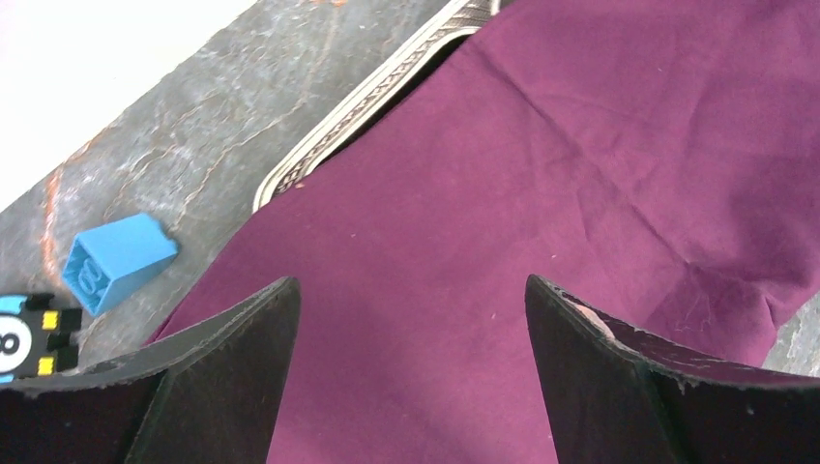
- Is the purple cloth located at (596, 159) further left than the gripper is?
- no
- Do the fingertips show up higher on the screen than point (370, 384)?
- yes
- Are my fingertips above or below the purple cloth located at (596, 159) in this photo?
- below
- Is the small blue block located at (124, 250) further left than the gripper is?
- yes
